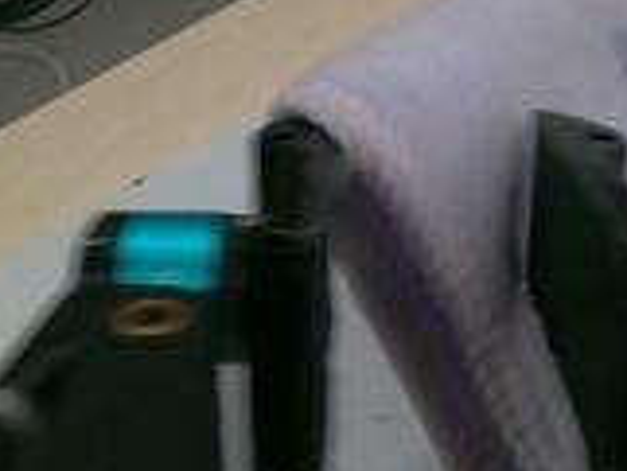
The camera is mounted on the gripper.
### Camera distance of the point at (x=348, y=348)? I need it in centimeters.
24.2 centimeters.

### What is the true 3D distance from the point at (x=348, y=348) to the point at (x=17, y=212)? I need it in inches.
5.5 inches.

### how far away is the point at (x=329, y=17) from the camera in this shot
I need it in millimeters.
324 millimeters.

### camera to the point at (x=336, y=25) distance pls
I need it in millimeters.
321 millimeters.

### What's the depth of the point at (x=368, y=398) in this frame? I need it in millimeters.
233 millimeters.

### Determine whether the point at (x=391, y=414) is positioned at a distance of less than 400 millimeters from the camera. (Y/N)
Y.

